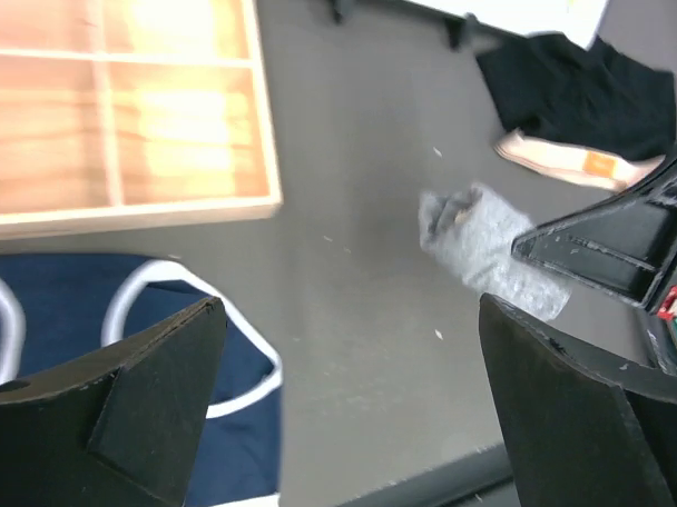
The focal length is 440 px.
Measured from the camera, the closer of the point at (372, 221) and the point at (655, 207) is the point at (655, 207).
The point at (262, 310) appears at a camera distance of 36.5 centimetres.
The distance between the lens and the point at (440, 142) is 45.5 centimetres.
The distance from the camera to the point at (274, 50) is 40.3 centimetres.
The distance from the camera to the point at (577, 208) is 51.1 centimetres.
